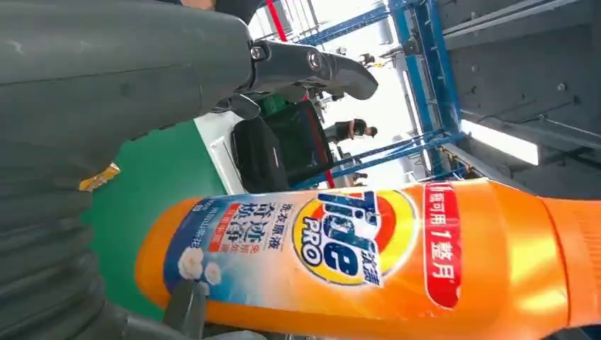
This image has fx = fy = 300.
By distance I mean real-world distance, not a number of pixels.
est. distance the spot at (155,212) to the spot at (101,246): 127 millimetres.
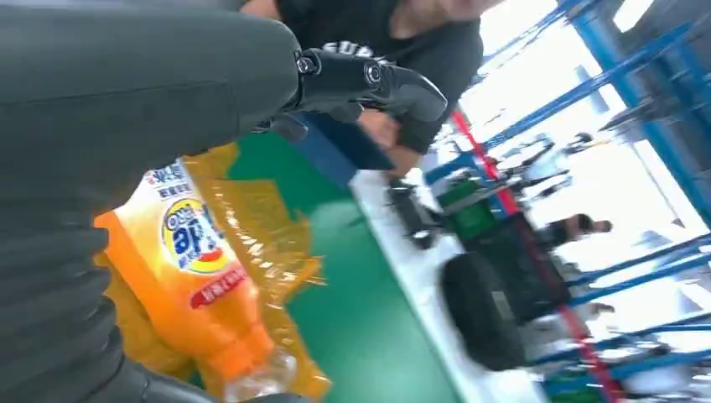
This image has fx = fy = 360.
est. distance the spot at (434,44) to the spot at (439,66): 47 millimetres.
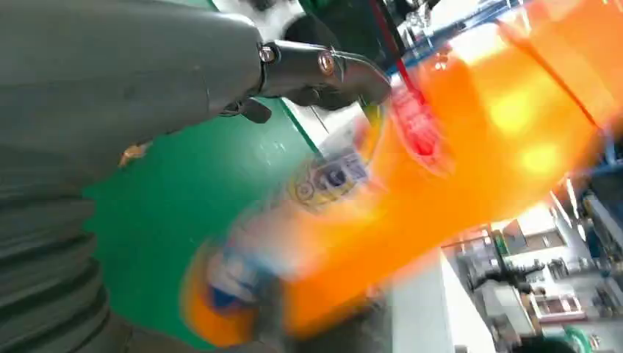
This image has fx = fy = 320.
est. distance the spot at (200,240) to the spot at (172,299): 87 millimetres.
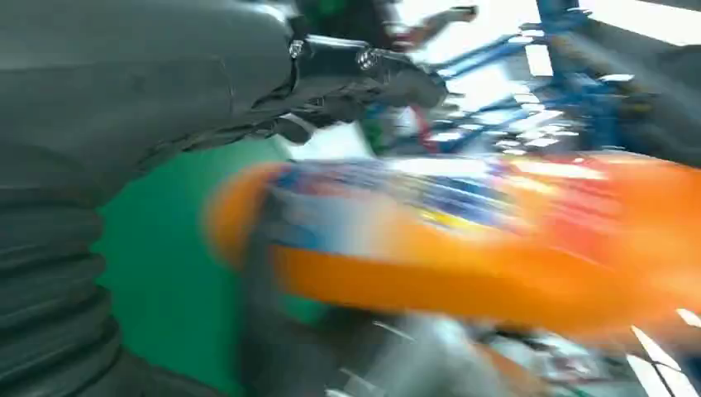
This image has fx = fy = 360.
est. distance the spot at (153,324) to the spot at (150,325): 3 millimetres.
